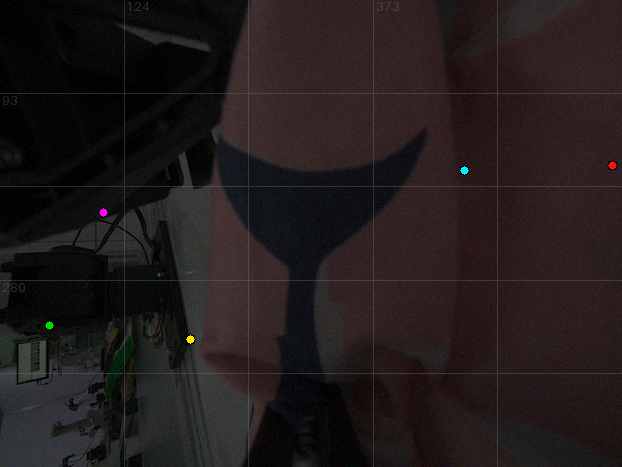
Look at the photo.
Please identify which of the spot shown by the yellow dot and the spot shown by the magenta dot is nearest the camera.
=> The spot shown by the magenta dot.
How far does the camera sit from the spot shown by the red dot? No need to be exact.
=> Its depth is about 5 centimeters.
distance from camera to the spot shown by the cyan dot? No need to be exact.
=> Roughly 7 centimeters from the viewpoint.
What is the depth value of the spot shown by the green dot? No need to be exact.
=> Roughly 27 centimeters from the viewpoint.
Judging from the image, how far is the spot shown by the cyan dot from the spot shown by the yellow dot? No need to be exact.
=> They're about 31 centimeters apart.
